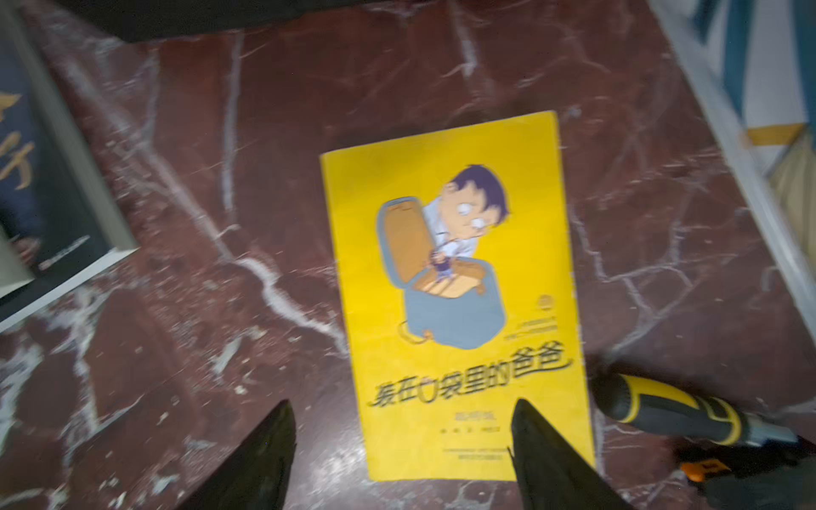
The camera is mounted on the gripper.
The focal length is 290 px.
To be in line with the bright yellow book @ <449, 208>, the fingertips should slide 29 mm to the right.
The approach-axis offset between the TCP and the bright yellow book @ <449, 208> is 110 mm.
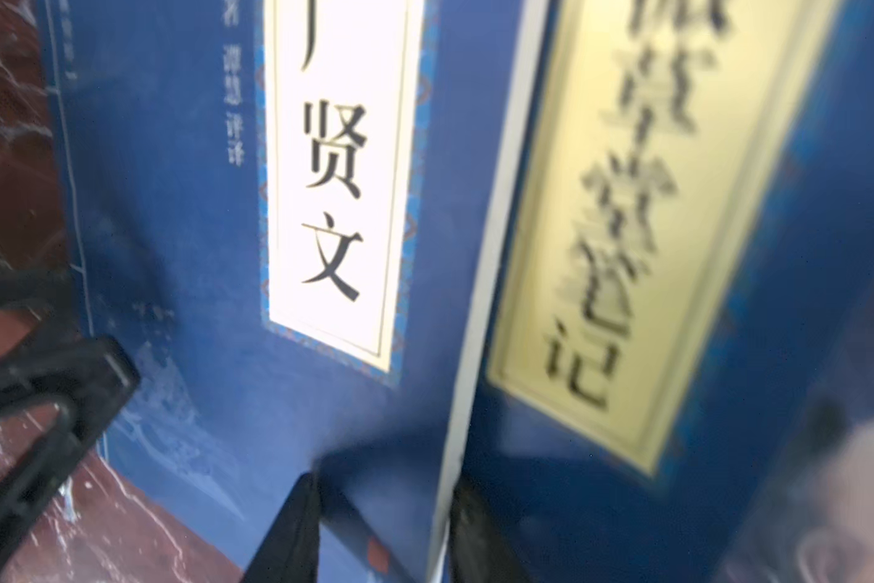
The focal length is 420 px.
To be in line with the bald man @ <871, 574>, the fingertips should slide 86 mm to the right.
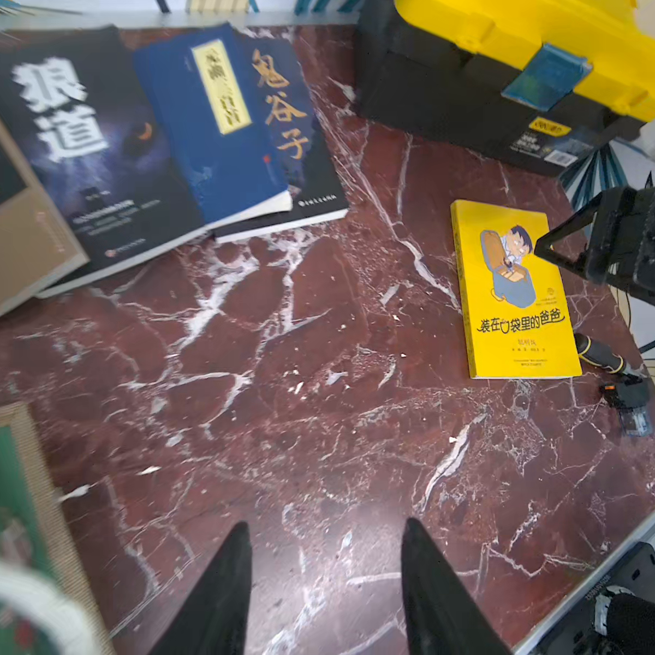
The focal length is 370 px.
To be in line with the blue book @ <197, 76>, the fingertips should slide 126 mm to the left.
